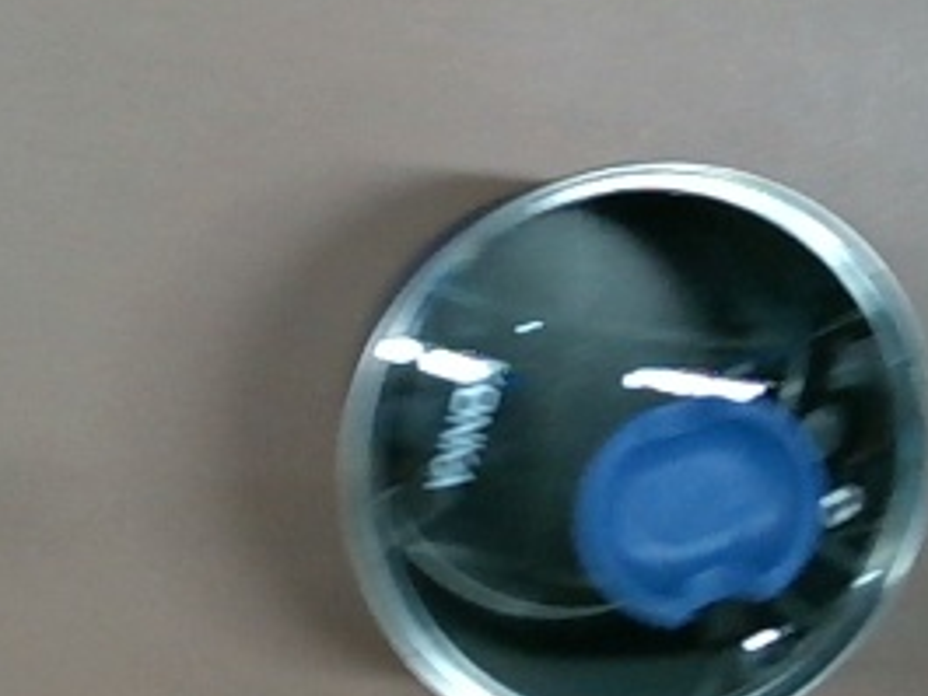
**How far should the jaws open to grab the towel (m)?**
Not in frame.

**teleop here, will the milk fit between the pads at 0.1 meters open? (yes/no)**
Milk not visible.

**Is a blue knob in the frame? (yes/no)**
Yes.

